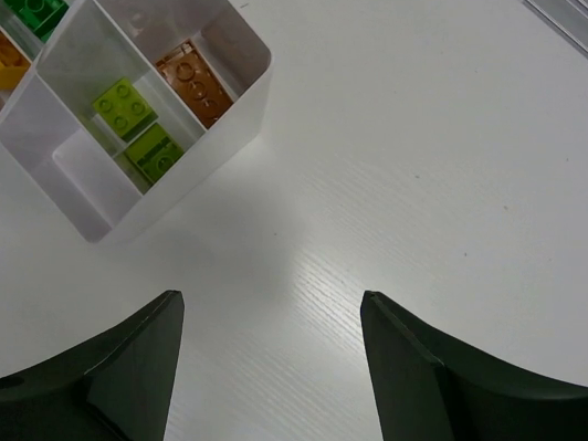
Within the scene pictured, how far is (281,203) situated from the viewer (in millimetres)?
340

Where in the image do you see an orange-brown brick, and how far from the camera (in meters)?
(196, 76), 0.311 meters

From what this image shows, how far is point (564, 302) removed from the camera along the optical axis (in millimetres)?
360

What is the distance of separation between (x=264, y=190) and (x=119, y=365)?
0.259 m

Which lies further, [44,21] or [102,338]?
[44,21]

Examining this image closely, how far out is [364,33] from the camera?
35.1 cm

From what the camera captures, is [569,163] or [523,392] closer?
[523,392]

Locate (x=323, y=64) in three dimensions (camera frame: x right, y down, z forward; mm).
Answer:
(23, -122, 347)

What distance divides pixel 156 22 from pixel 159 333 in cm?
23.8

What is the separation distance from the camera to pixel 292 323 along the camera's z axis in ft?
1.108

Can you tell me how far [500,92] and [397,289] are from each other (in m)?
0.181

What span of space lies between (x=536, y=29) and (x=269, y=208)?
0.265 metres

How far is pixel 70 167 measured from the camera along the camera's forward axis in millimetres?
323

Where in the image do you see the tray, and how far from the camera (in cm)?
(172,176), 24.5 cm

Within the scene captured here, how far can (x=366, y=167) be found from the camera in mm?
347

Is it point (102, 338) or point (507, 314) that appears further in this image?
point (507, 314)

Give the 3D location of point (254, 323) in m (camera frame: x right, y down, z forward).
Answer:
(-0.031, 0.080, 0.335)

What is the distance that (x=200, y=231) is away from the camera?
1.094 ft

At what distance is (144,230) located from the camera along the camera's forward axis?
1.059 ft
